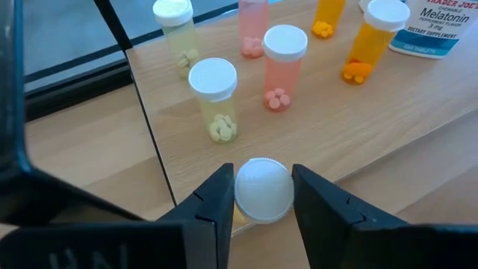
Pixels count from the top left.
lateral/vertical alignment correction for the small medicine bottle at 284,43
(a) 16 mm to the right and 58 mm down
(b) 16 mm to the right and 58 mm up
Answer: b
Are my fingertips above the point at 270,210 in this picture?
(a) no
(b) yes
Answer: b
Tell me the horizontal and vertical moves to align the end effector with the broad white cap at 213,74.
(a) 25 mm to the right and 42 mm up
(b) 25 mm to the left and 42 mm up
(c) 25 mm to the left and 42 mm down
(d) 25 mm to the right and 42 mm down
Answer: b
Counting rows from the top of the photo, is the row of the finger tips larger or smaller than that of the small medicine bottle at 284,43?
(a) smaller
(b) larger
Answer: b
